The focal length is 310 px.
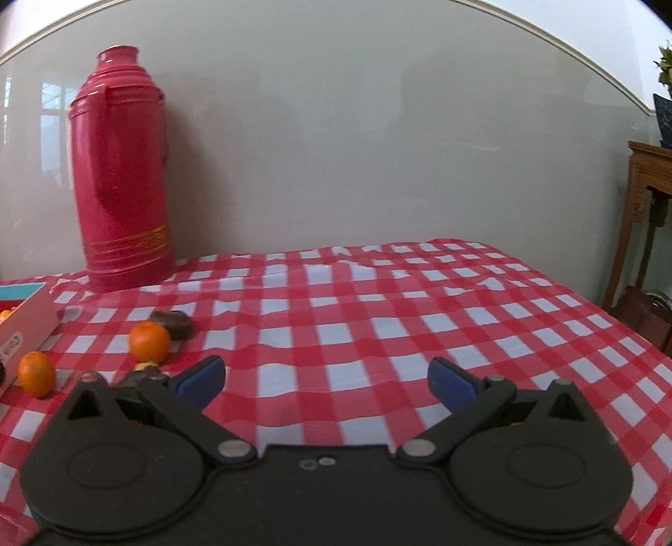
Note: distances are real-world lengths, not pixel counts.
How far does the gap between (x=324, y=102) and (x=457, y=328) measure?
412 millimetres

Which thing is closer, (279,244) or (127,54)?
(127,54)

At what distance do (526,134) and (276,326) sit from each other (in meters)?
0.66

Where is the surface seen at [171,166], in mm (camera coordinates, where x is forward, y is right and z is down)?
(459, -265, -201)

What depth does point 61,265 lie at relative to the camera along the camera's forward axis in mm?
472

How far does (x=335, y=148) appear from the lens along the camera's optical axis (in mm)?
499

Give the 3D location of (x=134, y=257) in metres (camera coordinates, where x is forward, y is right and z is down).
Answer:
(0.368, -0.264, -0.037)

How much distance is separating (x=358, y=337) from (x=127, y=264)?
0.32m

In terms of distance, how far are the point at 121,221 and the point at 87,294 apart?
128 millimetres

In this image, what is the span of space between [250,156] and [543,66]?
0.71 metres

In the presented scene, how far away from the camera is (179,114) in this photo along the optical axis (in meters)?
0.43

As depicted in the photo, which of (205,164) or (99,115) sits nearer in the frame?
(99,115)

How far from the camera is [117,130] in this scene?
0.29m

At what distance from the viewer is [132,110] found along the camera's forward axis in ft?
0.98

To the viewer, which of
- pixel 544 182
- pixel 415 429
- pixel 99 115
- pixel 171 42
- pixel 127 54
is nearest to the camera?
pixel 415 429

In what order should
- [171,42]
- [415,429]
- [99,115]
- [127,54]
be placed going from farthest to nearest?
[171,42], [127,54], [99,115], [415,429]

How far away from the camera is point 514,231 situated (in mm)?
620

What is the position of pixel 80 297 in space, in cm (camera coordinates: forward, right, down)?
(35.3, -36.3, 1.8)

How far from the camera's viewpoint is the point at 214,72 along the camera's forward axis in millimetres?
411

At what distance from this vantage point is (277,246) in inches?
21.43

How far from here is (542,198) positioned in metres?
0.60

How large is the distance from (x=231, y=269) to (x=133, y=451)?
1.378ft

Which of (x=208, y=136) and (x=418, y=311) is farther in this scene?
(x=208, y=136)
